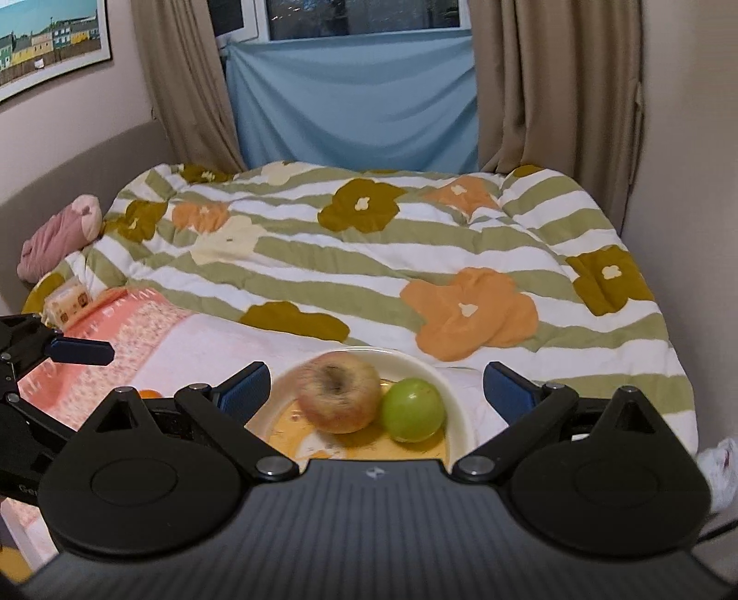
### closer to camera: point (x=151, y=495) or the plate at (x=458, y=423)?
Point (x=151, y=495)

### Identify the one closer to the camera: the apple at (x=339, y=398) or point (x=206, y=121).
The apple at (x=339, y=398)

### Estimate how far from the lens the green fruit at (x=413, y=410) is.
25.6 cm

### How far apart are the apple at (x=339, y=398) and the green fruit at (x=413, y=410) in real space, point to point?
5.8 cm

### depth of point (x=328, y=146)
147.7 cm

### Need depth of point (x=84, y=317) from the camera.
41.0 cm

### Distance between the plate at (x=458, y=423) and point (x=84, y=317) please
56.0 cm

